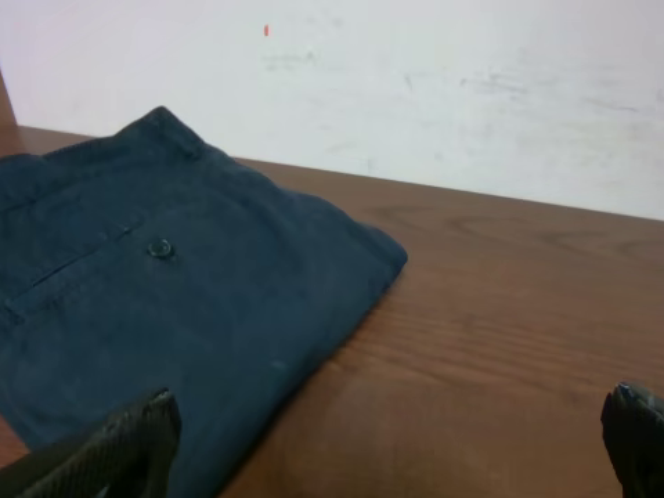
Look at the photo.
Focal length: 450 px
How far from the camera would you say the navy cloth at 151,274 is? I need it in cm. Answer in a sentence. The camera is 25.3 cm from the navy cloth at 151,274.
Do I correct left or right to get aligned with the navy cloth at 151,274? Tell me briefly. Left, that's it.
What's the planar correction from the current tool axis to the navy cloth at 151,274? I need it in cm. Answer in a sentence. The alignment correction needed for the navy cloth at 151,274 in the end effector's frame is 13.6 cm left and 5.1 cm down.
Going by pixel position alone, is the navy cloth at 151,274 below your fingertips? No.
